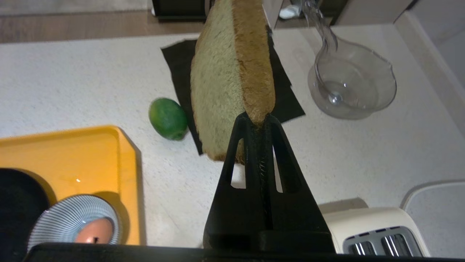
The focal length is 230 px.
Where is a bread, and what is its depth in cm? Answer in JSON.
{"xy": [232, 72], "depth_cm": 11.4}
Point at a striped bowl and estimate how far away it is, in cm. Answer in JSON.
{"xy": [68, 222], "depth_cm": 35.5}
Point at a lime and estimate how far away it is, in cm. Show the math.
Pixel: (167, 118)
Edges: (151, 102), (185, 135)
Apparent span = √((185 − 151)² + (135 − 102)²) = 47 px
Actual span ≈ 8.7 cm
Distance from the camera = focal length × actual span / apparent span = 230 × 8.7 / 47 = 42.6 cm
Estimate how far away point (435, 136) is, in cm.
55.0
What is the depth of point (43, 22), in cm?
158.3
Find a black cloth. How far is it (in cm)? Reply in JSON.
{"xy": [283, 98], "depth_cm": 54.1}
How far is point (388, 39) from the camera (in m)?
0.683
